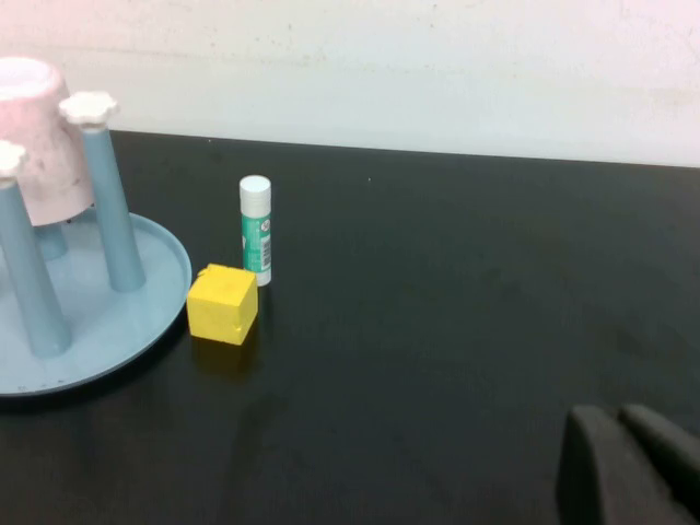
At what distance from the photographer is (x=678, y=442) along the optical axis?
9.8 cm

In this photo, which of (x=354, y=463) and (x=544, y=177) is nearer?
(x=354, y=463)

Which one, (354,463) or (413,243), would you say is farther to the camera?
(413,243)

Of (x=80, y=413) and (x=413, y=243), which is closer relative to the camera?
(x=80, y=413)

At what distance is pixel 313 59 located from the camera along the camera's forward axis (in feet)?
1.601

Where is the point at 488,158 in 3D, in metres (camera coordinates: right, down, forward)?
(0.117, -0.089, 0.528)

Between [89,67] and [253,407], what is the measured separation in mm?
313

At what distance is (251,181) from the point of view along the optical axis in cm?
35.5

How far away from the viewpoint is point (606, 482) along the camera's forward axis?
8.8 cm

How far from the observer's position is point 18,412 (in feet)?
1.042

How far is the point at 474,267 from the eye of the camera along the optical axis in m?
0.423

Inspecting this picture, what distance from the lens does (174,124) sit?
1.725ft

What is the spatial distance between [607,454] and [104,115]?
0.929 ft

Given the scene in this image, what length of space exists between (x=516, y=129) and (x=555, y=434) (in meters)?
0.275

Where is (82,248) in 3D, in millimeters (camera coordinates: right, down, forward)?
(-157, -13, 404)

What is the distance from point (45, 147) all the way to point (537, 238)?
0.307 metres

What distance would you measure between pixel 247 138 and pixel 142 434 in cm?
28.6

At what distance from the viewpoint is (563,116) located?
513 mm

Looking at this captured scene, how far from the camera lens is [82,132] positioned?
0.319m

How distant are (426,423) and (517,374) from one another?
0.063 m

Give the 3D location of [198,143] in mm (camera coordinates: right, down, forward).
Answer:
(-111, -98, 514)
